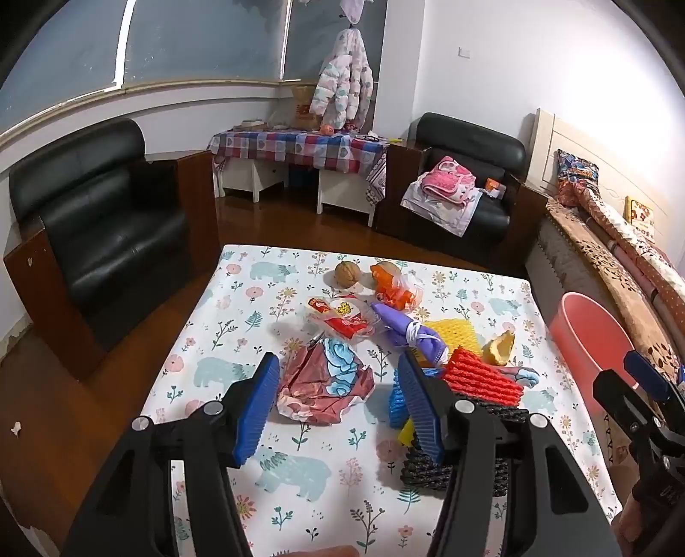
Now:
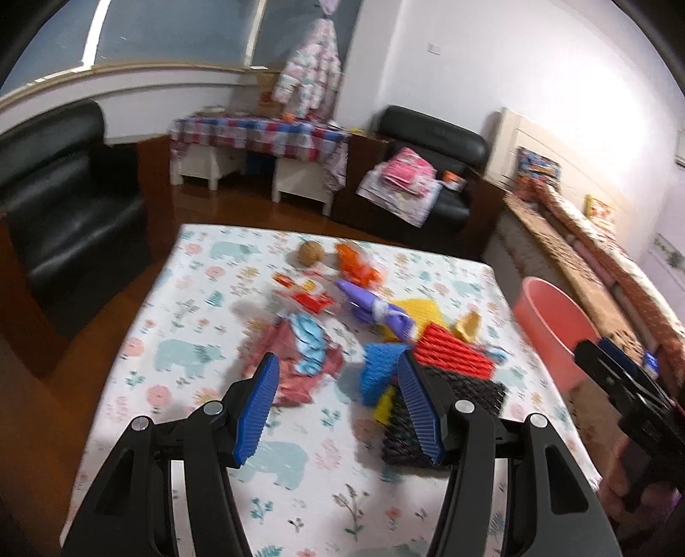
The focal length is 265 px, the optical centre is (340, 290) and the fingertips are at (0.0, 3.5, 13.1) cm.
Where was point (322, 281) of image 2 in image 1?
[357, 303]
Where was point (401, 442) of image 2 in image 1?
[420, 465]
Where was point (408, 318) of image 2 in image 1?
[439, 342]
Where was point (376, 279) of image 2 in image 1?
[410, 301]
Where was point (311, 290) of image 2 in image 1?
[345, 313]
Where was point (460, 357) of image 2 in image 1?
[487, 382]
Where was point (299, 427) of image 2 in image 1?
[326, 445]
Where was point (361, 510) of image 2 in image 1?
[375, 525]
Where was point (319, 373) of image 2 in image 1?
[348, 394]
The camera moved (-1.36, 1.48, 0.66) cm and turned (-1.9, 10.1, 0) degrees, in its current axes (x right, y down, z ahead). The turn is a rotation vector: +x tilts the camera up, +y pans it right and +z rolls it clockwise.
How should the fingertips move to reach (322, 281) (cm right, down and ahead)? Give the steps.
In image 1: (357, 303)
Lens distortion: small
Without the rotation = (357, 303) rotated by (1.9, -10.1, 0) degrees = (310, 294)
Shift in y = 294 − 281 = 13 px
Pixels from centre = 294 − 290 = 4 px
Depth = (focal length × move down − pixels from centre × move ahead) / shift = (265 × 1.48 − 4 × 0.66) / 13 = (392.2 − 2.64) / 13 = 389.56 / 13 = 30.0 cm
Right of the camera = (x − centre x) × depth / focal length = (322 − 340) × 30.0 / 265 = -2.0 cm
Down from the camera = (y − centre y) × depth / focal length = (281 − 290) × 30.0 / 265 = -1.0 cm
From the fingertips = (right, down, depth) − fingertips = (-2.0, -1.0, 30.0) − (0.0, 3.5, 13.1) = (-2.0, -4.5, 16.9) cm
Between the fingers? no
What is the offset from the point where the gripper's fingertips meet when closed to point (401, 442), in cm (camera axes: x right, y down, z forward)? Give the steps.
In image 1: (420, 465)
Lens distortion: too large to triangulate
Depth ≈ 16.8 cm
Right of the camera ≈ 4.5 cm
Down from the camera ≈ 11.2 cm
From the fingertips = (right, down, depth) − fingertips = (4.5, 11.2, 16.8) − (0.0, 3.5, 13.1) = (4.5, 7.7, 3.7) cm
Between the fingers? no
